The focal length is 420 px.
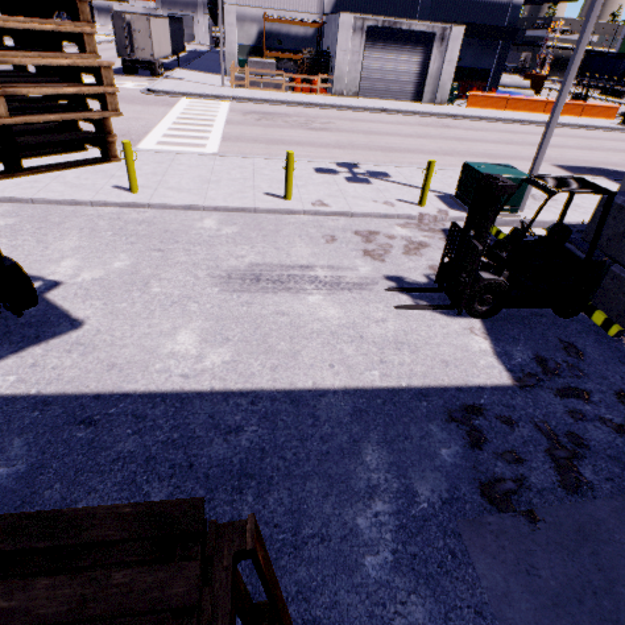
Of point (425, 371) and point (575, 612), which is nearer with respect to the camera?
point (575, 612)

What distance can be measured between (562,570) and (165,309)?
6108mm

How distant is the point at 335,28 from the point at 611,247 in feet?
104

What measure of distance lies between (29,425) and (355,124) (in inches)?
936

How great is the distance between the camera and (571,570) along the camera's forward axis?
356 cm

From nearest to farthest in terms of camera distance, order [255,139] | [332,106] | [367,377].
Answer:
[367,377], [255,139], [332,106]

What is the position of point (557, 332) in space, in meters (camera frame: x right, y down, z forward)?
(4.20, 0.37, 7.22)

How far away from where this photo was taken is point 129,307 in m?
6.79

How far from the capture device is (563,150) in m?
23.2

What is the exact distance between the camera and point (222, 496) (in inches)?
160

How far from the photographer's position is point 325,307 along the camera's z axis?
7286 millimetres

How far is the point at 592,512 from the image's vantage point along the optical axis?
4.01 meters

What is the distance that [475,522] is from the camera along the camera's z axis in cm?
399

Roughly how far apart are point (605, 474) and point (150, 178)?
12.1 m

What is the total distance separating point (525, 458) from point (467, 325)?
283 centimetres

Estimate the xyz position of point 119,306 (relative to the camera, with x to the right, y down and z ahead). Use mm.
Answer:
(-3091, -70, 6792)

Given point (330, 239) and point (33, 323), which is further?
point (330, 239)

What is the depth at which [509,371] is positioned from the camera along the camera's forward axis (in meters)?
6.19

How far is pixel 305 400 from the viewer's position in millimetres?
5312

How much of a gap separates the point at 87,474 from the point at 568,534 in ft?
15.6

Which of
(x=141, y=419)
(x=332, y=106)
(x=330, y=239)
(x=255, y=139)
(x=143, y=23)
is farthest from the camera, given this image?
(x=143, y=23)

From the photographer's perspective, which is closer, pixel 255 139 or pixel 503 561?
pixel 503 561

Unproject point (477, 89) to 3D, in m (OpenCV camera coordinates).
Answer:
(15.21, -20.33, 40.67)
